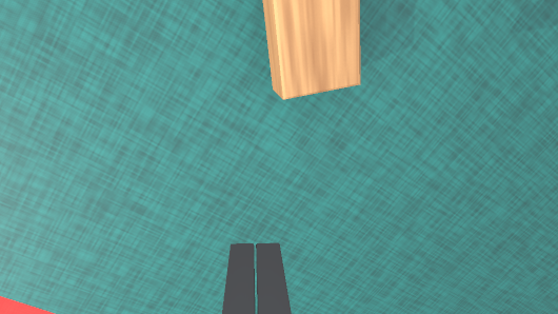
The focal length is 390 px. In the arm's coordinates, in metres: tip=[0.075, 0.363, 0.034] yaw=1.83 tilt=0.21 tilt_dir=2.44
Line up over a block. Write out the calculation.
Block: at (312, 10)
Spot straight below the gripper: (220, 145)
Offset right in the image ≈ 0.048 m
Offset up in the image ≈ 0.079 m
Image right, in the arm's axes = (cos(yaw), sin(yaw)) = (cos(1.83), sin(1.83)) = (-0.256, 0.967)
Image up, in the arm's axes = (-sin(yaw), cos(yaw)) = (-0.967, -0.256)
Move = offset right × image right + offset up × image up = 0.048 × (-0.256, 0.967) + 0.079 × (-0.967, -0.256) = (-0.089, 0.026) m
Target = tip + move = (0.075, 0.363) + (-0.089, 0.026) = (-0.014, 0.389) m
Length of the move = √((-0.089)² + 0.026²) = 0.093 m
Lined up already (within 0.02 m)? 0.093 ≥ 0.02, so no
